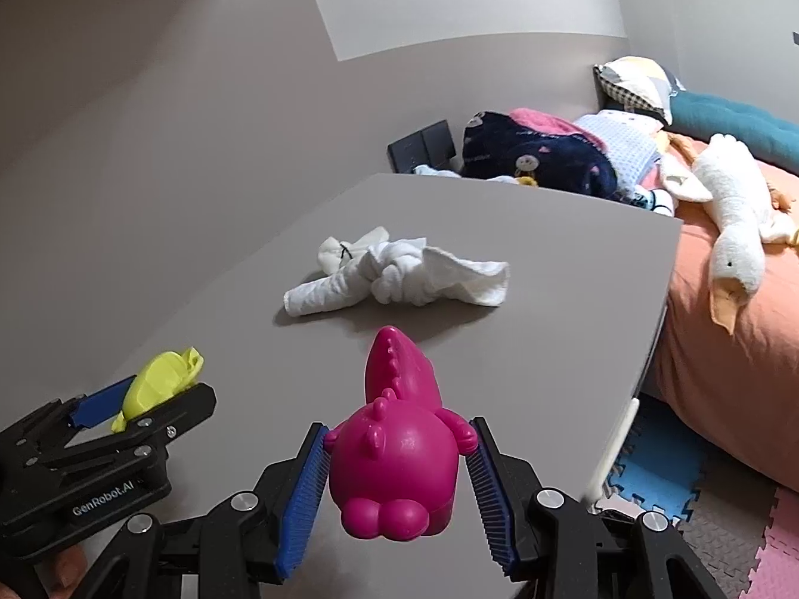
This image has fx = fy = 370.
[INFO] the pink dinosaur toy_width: 3.2 centimeters
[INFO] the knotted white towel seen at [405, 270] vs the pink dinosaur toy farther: the knotted white towel
